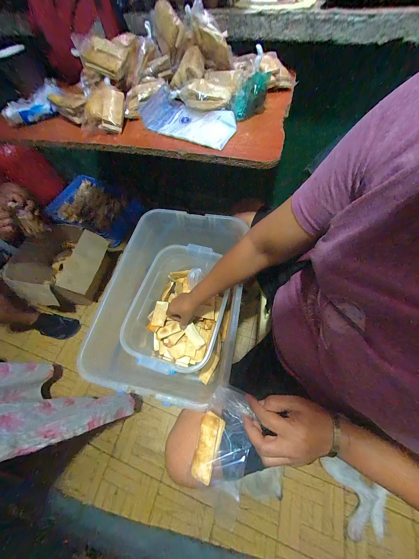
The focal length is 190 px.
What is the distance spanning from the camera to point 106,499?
0.69 metres

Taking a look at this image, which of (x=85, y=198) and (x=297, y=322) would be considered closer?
(x=297, y=322)

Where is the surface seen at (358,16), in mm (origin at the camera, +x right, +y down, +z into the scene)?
(342, -604, 430)

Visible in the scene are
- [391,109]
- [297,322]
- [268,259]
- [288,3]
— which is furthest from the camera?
[288,3]

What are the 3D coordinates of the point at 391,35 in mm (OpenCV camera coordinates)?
(414, -556, 426)

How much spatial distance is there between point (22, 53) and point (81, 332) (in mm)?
989

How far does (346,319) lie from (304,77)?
61.3 centimetres

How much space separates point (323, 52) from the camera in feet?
1.51

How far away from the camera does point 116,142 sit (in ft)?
1.37

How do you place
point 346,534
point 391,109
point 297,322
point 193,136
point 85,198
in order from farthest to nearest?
point 85,198, point 346,534, point 193,136, point 297,322, point 391,109

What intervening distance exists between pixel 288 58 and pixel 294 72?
0.113 ft

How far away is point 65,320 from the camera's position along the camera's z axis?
974 millimetres

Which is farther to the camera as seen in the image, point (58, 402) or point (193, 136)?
point (58, 402)

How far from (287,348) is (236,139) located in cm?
43.1

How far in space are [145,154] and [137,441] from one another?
3.294 ft

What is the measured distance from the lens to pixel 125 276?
0.55 meters

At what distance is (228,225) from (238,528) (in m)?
1.02

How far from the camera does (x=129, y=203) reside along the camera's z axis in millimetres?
1219

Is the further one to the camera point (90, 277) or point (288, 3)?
point (90, 277)

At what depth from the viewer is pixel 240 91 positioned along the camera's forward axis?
418 mm

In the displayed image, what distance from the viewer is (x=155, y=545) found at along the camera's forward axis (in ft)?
2.15

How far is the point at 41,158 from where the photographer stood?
3.608ft

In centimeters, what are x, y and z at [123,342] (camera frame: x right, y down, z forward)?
(-21.3, 15.7, 46.4)
